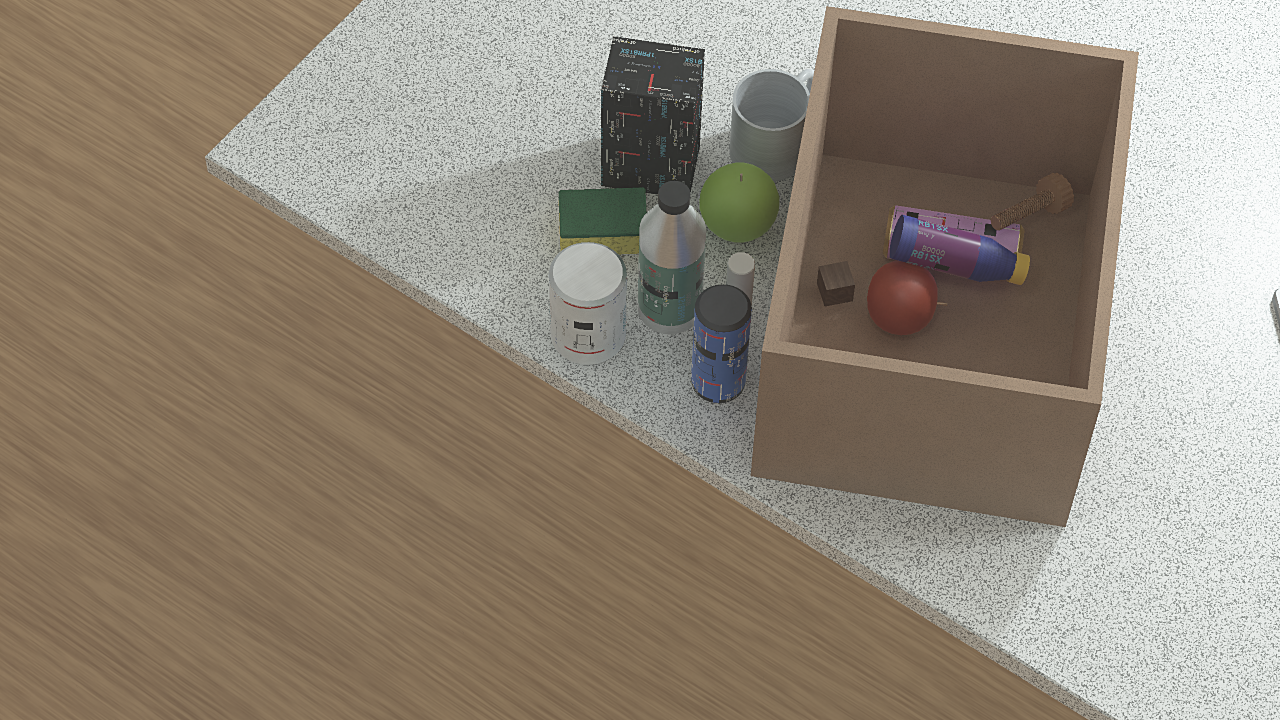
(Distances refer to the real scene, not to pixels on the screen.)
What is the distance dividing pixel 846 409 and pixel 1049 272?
36.3cm

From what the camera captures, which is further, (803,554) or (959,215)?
(803,554)

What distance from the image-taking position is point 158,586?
3.370 meters

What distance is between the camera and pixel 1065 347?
2.719 m

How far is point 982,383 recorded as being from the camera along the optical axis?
2.439 meters

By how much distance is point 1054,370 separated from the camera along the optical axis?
270.4cm

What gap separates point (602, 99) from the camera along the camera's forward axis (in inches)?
106.26

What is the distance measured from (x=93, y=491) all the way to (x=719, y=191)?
1.083 meters

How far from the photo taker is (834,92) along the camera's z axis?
9.035 feet

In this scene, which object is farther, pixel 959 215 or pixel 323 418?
pixel 323 418

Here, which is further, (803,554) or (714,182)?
(803,554)

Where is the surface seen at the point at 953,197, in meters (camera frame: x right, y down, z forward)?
(0.317, -0.164, 2.815)

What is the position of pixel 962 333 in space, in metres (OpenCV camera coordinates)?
(0.316, -0.026, 2.726)

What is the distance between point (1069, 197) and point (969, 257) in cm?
14.8

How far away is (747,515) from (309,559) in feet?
1.771

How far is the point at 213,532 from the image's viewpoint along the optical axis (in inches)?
134.28

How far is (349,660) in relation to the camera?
3.320m
